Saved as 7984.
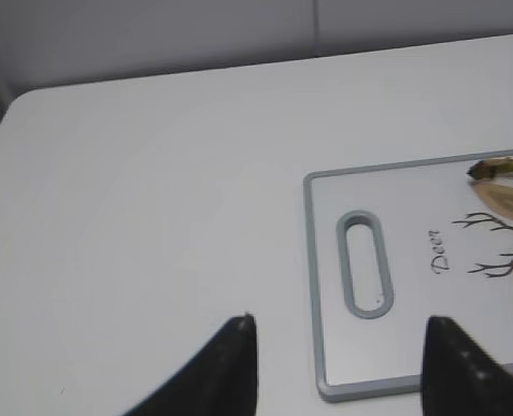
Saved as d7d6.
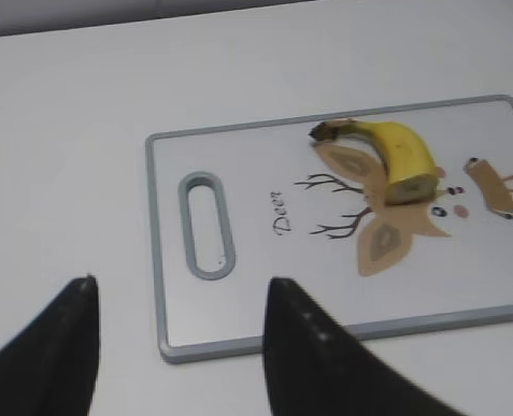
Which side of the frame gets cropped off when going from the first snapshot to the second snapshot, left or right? left
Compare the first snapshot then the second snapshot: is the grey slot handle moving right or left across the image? left
